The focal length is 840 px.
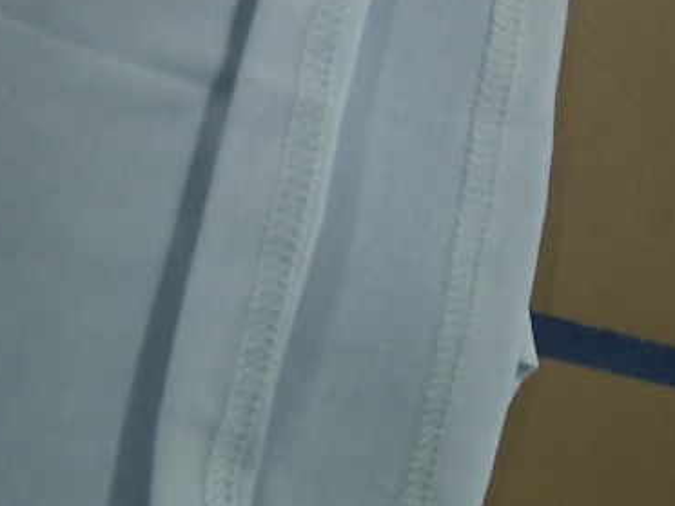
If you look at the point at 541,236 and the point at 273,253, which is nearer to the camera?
the point at 273,253

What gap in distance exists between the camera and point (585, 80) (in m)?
0.204

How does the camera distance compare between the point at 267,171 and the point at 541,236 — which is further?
the point at 541,236

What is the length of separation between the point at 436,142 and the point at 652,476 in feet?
0.314

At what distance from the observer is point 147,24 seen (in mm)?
161

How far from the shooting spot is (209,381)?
0.156 metres

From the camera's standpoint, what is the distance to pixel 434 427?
0.176m

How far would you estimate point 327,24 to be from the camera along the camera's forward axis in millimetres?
175

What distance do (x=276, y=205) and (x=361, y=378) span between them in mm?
39

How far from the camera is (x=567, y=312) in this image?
0.648ft

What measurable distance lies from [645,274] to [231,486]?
0.112m

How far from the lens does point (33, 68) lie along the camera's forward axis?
0.153m

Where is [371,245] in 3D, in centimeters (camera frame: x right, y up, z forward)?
(0.7, 0.1, 17.3)

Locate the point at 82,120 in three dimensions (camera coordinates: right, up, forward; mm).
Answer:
(-48, 25, 155)

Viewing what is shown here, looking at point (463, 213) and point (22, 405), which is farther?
point (463, 213)

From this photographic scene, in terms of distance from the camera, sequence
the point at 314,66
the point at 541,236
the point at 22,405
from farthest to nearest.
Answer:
the point at 541,236, the point at 314,66, the point at 22,405

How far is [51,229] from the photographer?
0.495 ft

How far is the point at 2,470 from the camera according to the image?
144 mm

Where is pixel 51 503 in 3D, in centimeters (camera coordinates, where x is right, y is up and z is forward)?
(-5.2, -4.6, 14.7)

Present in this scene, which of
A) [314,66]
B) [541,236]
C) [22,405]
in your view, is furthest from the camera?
[541,236]

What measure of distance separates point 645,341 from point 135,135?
12.8 cm

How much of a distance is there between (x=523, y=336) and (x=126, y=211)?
8.8cm

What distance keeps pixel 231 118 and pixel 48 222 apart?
41 mm
